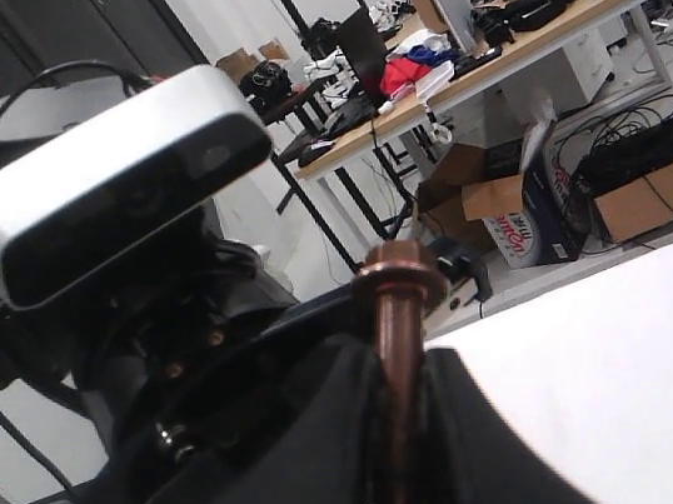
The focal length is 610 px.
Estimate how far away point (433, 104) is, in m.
1.698
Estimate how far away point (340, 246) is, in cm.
283.4
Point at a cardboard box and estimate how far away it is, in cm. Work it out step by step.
Position in the image: (671, 193)
Opposite edges: (645, 176), (665, 223)
Apparent size = sqrt((665 - 645)**2 + (223 - 176)**2) = 51 px
Physical size ~ 15.5 cm
Distance from the camera = focal length * physical size / apparent size = 610 * 15.5 / 51 = 185.4 cm
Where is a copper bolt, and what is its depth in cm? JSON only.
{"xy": [402, 280], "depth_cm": 11.1}
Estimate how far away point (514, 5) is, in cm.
172.2
